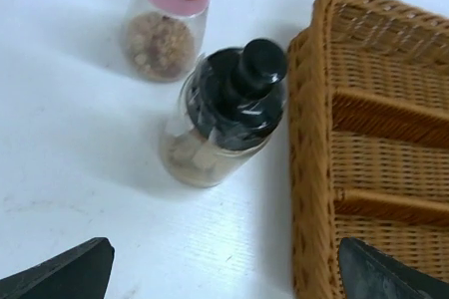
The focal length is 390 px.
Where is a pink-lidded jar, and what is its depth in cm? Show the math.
Pixel: (165, 28)
Opposite edges: (128, 7), (204, 24)
Span in the image = √((204 − 128)² + (24 − 7)²) = 78 px
Physical span ≈ 5.5 cm
Depth = focal length × physical span ÷ span in the image = 390 × 5.5 ÷ 78 = 27.5 cm
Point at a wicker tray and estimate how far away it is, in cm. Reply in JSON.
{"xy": [426, 123], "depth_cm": 34.8}
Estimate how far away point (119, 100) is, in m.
0.313
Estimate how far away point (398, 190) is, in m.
0.375
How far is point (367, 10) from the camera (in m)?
0.344
